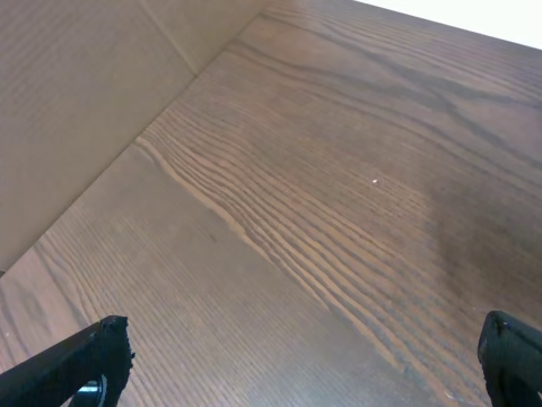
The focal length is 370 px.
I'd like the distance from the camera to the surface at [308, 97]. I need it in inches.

About 18.0 in

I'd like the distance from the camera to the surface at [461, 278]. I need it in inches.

About 11.7 in

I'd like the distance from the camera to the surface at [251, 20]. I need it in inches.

About 22.7 in

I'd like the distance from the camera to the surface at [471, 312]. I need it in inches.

About 11.2 in

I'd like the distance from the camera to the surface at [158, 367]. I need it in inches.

About 14.4 in

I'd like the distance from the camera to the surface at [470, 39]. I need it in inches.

About 15.9 in

